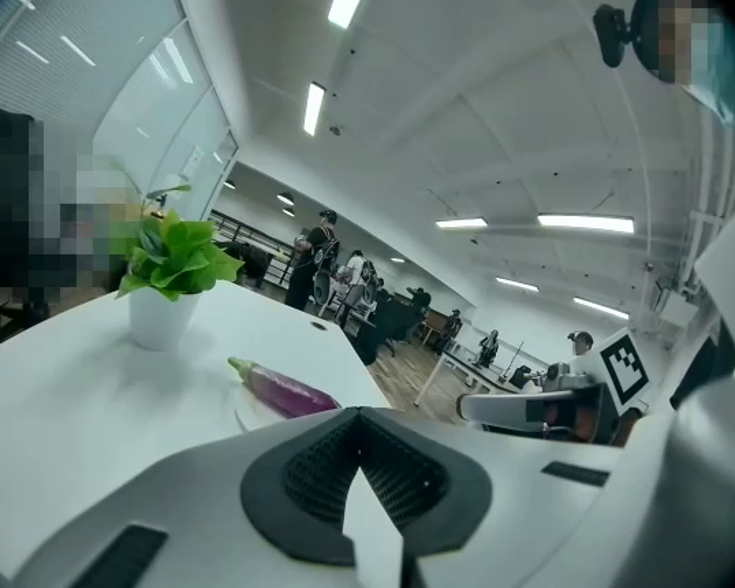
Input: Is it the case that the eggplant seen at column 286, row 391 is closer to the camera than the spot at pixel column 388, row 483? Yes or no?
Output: No
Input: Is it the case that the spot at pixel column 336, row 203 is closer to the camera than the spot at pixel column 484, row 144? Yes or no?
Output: No
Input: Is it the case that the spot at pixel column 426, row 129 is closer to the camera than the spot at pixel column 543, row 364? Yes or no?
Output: Yes
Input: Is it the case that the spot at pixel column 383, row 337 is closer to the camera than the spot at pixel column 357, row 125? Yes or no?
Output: Yes
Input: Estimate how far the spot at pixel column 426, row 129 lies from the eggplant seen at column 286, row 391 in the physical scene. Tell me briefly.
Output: Best guess: 396 cm.
